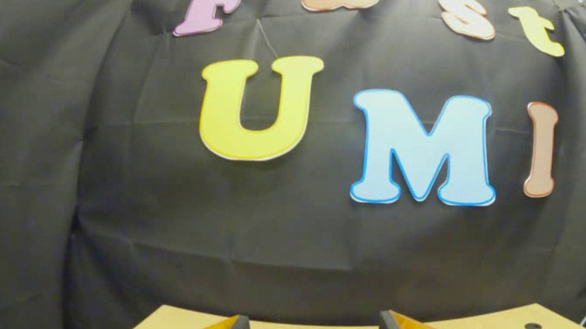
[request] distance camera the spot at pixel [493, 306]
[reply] 56.6cm
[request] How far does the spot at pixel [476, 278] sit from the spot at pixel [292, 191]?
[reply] 59.0cm
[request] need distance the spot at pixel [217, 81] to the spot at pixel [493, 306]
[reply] 116.3cm
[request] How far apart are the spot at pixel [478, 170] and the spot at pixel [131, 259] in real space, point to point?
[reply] 106.3cm
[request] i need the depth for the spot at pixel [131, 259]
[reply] 73.4cm
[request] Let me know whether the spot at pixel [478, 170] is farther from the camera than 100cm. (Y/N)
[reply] N
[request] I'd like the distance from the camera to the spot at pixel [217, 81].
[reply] 81.3cm
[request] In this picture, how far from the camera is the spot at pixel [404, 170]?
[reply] 65.0cm
